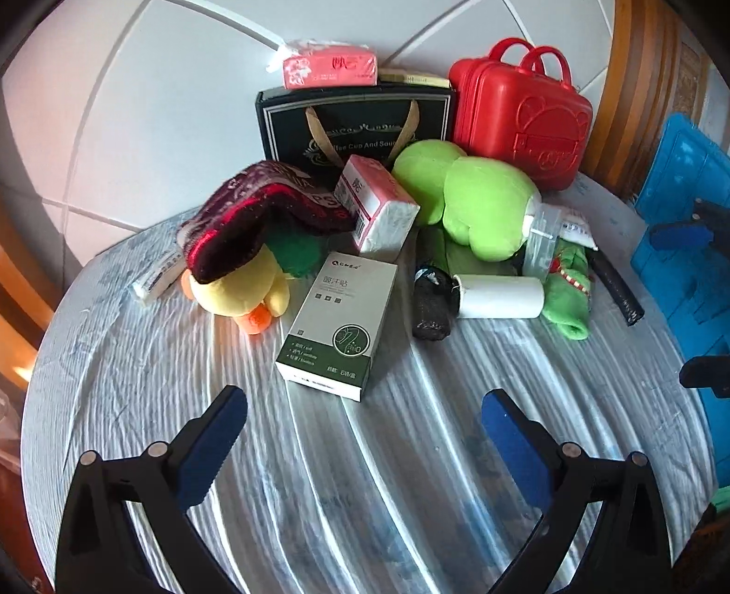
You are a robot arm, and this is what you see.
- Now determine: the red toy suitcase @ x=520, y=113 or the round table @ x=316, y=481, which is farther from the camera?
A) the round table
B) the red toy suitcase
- B)
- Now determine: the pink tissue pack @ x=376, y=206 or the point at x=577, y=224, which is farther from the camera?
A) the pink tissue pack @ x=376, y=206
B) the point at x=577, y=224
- B)
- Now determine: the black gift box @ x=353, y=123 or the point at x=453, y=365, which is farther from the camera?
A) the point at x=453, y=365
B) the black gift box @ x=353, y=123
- B)
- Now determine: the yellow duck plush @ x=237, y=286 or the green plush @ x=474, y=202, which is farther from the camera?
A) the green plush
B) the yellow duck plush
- A)
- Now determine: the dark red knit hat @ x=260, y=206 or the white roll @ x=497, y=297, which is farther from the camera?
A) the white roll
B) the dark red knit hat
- A)
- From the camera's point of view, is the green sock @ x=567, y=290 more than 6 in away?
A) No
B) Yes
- B)
